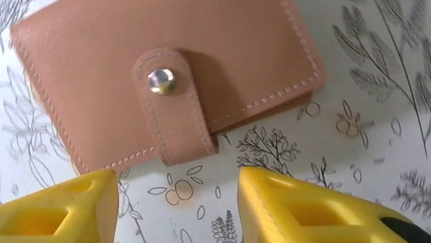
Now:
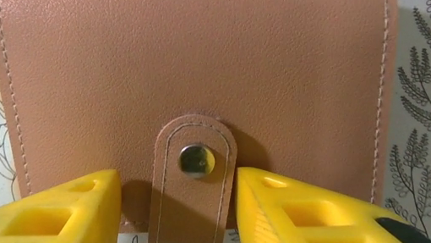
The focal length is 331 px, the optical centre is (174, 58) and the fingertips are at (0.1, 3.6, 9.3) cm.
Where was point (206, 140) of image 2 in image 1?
[163, 64]
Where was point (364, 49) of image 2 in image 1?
out of view
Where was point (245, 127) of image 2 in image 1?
[187, 47]
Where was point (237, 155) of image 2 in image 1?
[191, 68]
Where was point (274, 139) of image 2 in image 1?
[211, 47]
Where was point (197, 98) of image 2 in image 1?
[150, 39]
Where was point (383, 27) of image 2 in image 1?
out of view
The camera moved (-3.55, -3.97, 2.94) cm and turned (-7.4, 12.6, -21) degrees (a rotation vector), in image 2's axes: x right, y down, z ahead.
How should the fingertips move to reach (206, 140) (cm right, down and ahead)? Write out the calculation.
Same point in image 1: (163, 64)
Lens distortion: small
With the camera's turn undone = (163, 64) rotated by (7.4, -12.6, 21) degrees = (96, 3)
Disparity in y = 3 - 140 = -137 px
Pixels from centre = 3 - 58 = -55 px
Depth = (focal length · move down - pixels from centre · move ahead) / disparity = (331 · (-3.97) - (-55) · 2.94) / (-137) = (-1314.07 - (-161.7)) / (-137) = -1152.37 / (-137) = 8.4 cm
Right of the camera = (x - centre x) · depth / focal length = (206 - 174) · 8.4 / 331 = 0.8 cm
Down from the camera = (y - centre y) · depth / focal length = (140 - 58) · 8.4 / 331 = 2.1 cm
From the fingertips = (right, down, depth) - fingertips = (0.8, 2.1, 8.4) - (0.1, 3.6, 9.3) = (0.7, -1.5, -0.9) cm
If I closed now, would that point be between the fingertips? maybe
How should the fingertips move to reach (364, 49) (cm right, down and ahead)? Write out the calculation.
Same point in image 1: out of view, so can't triangulate
Depth ≈ 8.2 cm
Right of the camera = (x - centre x) · depth / focal length = (364 - 174) · 8.2 / 331 = 4.7 cm
Down from the camera = (y - centre y) · depth / focal length = (49 - 58) · 8.2 / 331 = -0.2 cm
From the fingertips = (right, down, depth) - fingertips = (4.7, -0.2, 8.2) - (0.1, 3.6, 9.3) = (4.6, -3.8, -1.1) cm
If I closed now, would that point be between the fingertips? no
